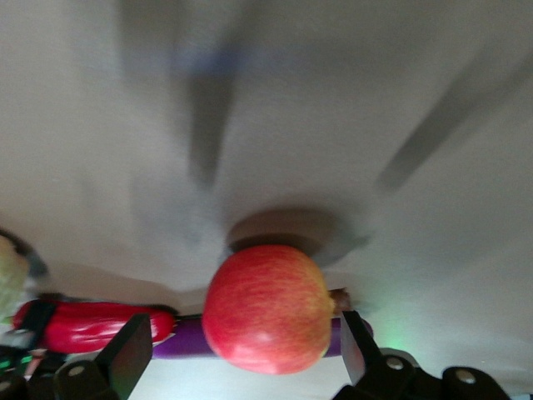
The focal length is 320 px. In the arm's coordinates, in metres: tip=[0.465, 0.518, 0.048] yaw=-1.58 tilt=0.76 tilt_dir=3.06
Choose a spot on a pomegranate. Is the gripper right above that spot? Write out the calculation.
Pomegranate: at (268, 308)
Going straight down, the gripper lands at: (248, 308)
Error right in the picture: about 0.011 m
Error up in the picture: about 0.002 m
Picture right, in the arm's axes = (cos(yaw), sin(yaw)) = (cos(-1.58), sin(-1.58)) = (-0.009, -1.000)
Picture up, in the arm's axes = (-sin(yaw), cos(yaw)) = (1.000, -0.009)
Move = error right * picture right + error up * picture up = 0.011 * (-0.009, -1.000) + 0.002 * (1.000, -0.009) = (0.002, -0.011) m
Target = tip + move = (0.465, 0.518) + (0.002, -0.011) = (0.467, 0.507) m
Distance to move = sqrt(0.002^2 + (-0.011)^2) = 0.011 m
Lined up (within 0.02 m)? 0.011 < 0.02, so yes
